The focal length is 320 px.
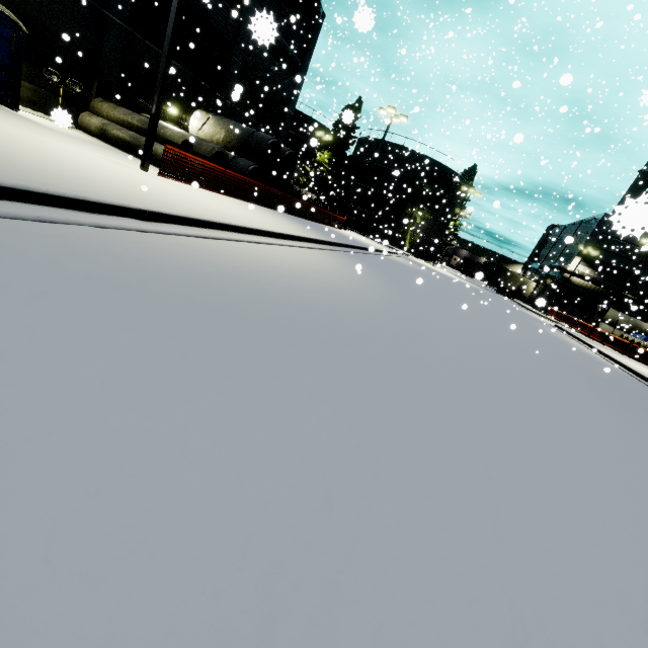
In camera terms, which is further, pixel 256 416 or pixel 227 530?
pixel 256 416

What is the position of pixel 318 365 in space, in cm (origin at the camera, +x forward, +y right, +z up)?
(331, -6, -42)

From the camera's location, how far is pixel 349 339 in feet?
14.3

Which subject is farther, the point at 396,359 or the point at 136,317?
the point at 396,359

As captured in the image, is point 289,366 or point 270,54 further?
point 270,54

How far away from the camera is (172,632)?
1076 millimetres

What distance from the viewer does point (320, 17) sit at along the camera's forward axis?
81.2 ft

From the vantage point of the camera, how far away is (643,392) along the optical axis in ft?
39.6

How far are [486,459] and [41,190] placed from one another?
19.0ft

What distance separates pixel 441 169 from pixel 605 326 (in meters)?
26.8

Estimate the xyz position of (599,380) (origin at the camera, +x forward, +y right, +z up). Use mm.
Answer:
(10414, 8868, -1806)

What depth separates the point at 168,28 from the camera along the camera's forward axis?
870 cm

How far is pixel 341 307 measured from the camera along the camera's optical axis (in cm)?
574

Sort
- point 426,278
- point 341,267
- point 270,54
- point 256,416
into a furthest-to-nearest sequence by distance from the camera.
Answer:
point 270,54
point 426,278
point 341,267
point 256,416

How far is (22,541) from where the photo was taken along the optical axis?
3.73 feet

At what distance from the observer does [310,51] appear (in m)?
27.2

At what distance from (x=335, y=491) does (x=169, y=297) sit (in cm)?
252

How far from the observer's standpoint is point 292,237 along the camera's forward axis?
34.2 ft

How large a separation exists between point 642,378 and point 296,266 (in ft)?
61.0

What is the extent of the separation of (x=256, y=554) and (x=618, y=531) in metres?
3.13

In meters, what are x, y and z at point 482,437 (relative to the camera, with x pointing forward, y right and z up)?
(3.27, 1.60, -1.15)

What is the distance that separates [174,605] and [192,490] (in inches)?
18.5

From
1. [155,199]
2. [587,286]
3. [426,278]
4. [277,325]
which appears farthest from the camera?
[587,286]
